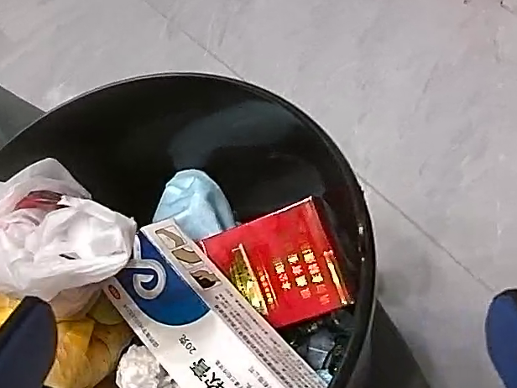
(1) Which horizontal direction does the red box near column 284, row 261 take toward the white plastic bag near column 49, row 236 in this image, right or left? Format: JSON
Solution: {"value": "left"}
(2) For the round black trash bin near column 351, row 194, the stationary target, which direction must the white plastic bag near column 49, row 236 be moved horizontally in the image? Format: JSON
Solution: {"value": "right"}
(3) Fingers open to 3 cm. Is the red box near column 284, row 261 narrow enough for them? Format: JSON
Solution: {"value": false}
